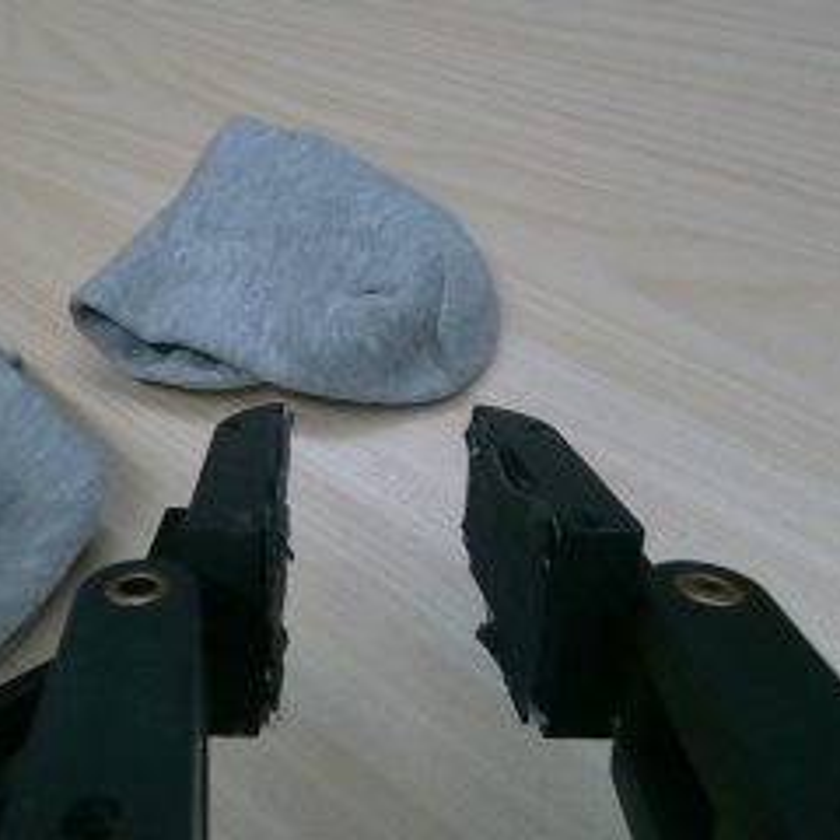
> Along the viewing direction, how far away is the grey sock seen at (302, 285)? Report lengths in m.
I'd say 0.186m.
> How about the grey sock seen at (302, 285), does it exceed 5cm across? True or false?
True
